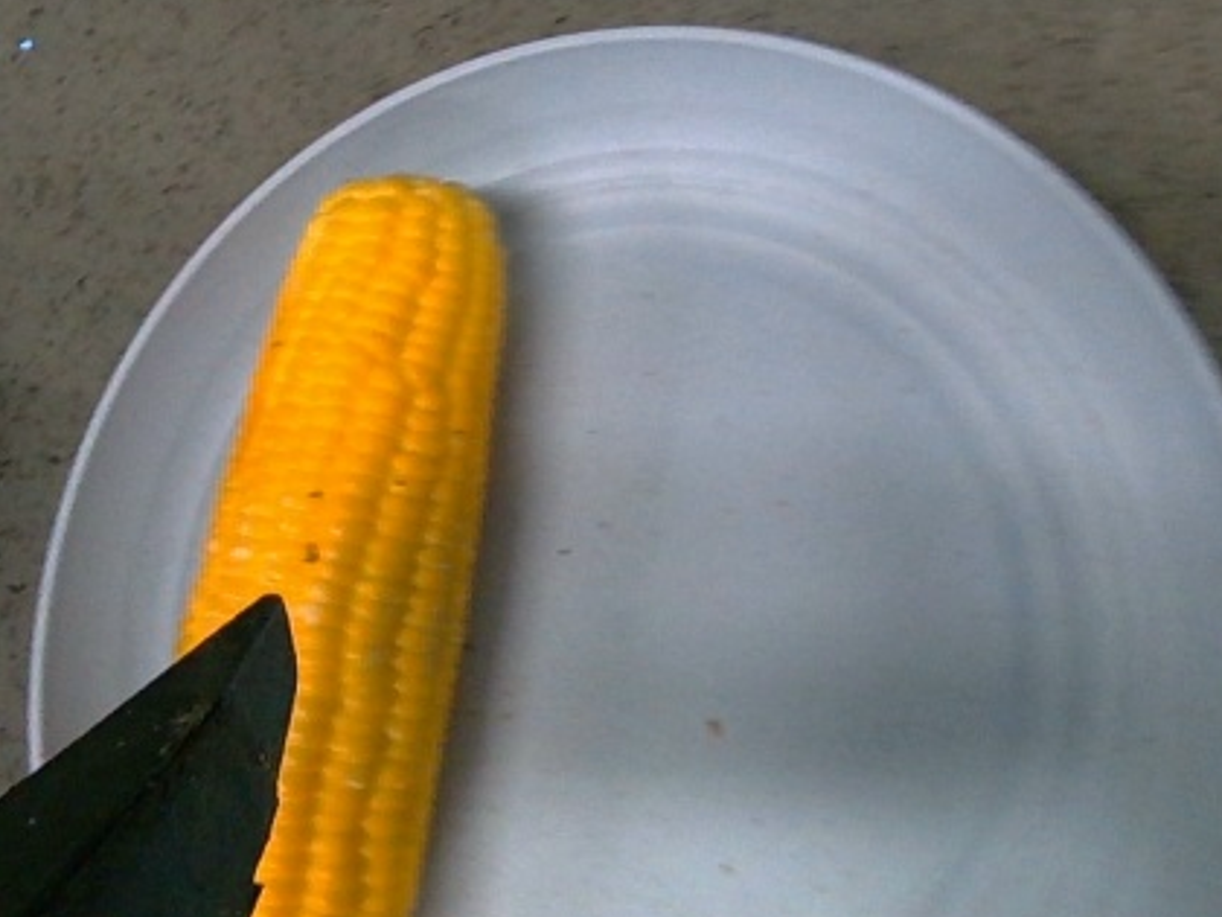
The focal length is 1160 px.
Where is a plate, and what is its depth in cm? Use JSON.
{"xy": [853, 743], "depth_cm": 20.2}
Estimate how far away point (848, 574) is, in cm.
21.0
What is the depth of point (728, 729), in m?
0.209
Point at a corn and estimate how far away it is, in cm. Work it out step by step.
Pixel: (347, 510)
Endpoints: (192, 591), (461, 639)
Size in the image = sqrt((461 - 192)^2 + (639 - 591)^2) = 273 px
Actual size ≈ 4.6 cm
Depth = focal length * actual size / size in the image = 1160 * 4.6 / 273 = 19.5 cm
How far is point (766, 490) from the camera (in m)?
0.219
